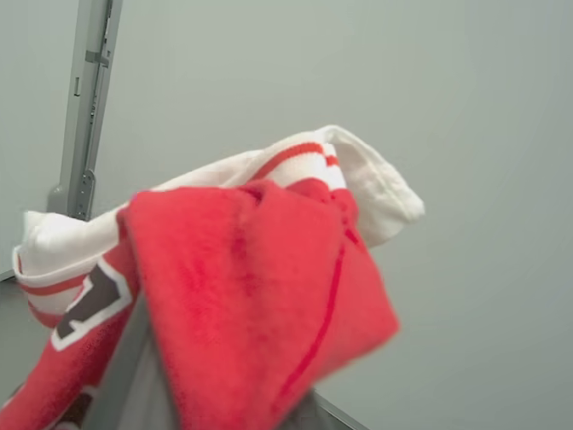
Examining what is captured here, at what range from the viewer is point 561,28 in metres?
0.512

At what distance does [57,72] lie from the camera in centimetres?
62.5

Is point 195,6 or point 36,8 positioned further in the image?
point 195,6

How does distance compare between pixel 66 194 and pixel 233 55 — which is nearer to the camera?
pixel 233 55

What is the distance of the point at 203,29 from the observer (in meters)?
0.664

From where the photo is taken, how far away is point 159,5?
2.229 feet

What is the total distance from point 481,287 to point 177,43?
59.2cm

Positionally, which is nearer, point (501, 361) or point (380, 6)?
point (380, 6)

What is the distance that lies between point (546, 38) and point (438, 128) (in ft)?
0.483

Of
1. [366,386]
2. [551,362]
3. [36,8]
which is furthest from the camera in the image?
[366,386]

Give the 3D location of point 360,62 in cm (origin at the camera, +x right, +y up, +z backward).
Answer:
(10.0, 21.0, -59.7)

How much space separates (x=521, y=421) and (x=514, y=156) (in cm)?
36.5

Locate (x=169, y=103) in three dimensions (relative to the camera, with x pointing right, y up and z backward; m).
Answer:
(-0.212, 0.204, -0.737)

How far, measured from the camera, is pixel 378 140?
2.049ft

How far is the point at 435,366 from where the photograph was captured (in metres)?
0.688

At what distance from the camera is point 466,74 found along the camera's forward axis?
0.560 meters

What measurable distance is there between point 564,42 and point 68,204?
801 millimetres

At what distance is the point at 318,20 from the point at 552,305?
0.476 metres

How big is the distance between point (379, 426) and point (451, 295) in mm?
264

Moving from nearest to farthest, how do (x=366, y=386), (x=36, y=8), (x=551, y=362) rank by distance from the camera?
(x=36, y=8), (x=551, y=362), (x=366, y=386)

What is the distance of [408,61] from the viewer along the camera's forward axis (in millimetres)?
577

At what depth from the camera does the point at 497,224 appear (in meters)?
0.604

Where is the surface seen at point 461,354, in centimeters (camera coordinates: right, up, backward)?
(23.9, -19.3, -66.9)
